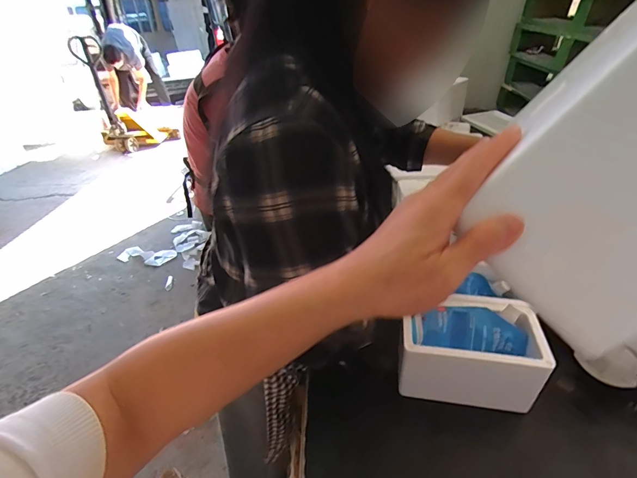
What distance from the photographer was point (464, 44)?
395 mm

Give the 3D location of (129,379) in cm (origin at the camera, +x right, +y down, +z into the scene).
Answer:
(-14.3, 10.7, 26.2)

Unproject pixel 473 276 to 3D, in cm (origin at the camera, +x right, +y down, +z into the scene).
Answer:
(33.0, 7.9, 73.4)

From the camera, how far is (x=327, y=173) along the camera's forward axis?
367mm

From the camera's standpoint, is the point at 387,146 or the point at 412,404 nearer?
the point at 412,404

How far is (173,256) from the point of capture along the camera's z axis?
89.13 inches

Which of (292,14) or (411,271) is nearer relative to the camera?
(411,271)

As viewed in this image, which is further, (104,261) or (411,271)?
(104,261)

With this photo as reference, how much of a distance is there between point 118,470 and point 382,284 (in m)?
0.227

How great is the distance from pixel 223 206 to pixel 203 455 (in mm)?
1267

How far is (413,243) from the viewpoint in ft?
0.693

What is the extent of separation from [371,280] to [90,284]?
2367mm

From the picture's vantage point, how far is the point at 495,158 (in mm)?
222

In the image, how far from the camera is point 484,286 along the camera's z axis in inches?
28.65

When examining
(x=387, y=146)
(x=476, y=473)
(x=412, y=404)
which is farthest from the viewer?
(x=387, y=146)

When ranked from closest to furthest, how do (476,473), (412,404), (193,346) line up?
(193,346) → (476,473) → (412,404)

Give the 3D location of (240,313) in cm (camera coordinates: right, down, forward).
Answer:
(-5.9, 5.7, 26.5)

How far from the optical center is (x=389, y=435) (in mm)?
584

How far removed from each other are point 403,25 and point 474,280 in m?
0.538

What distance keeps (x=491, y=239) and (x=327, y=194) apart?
0.197 m

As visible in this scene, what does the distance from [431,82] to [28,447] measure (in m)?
0.483

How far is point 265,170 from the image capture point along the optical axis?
0.375 meters

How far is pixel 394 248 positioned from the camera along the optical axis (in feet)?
0.714
